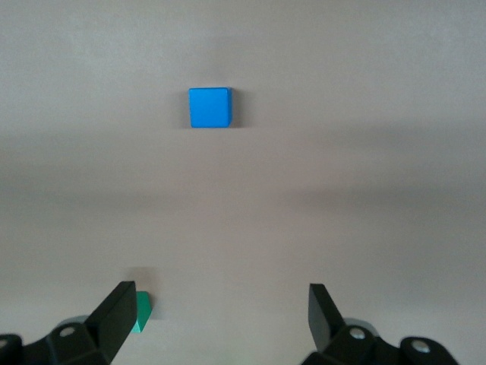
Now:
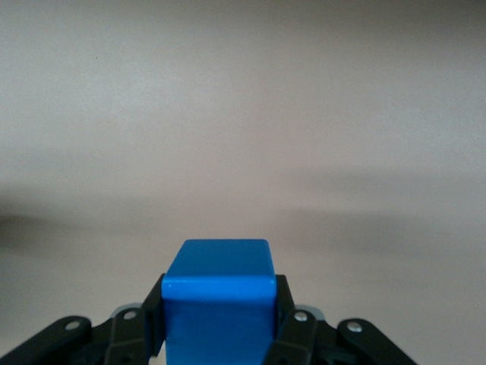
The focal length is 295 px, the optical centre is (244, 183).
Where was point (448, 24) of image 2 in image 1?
out of view
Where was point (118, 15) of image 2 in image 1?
out of view
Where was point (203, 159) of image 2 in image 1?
[162, 73]
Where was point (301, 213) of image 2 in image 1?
[268, 122]
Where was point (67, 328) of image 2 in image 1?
on the gripper
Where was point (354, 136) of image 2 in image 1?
[316, 31]
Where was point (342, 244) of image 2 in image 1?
[313, 151]
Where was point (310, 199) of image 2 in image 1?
[276, 106]
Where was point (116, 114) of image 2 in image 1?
[66, 32]
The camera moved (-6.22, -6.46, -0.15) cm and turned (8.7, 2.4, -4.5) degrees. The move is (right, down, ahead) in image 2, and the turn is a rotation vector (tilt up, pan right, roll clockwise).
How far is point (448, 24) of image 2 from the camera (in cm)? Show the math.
Match in image 1: out of view, so can't triangulate
Estimated depth ≈ 37.4 cm
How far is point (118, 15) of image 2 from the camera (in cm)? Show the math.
Match in image 1: out of view, so can't triangulate
Estimated depth ≈ 38.8 cm
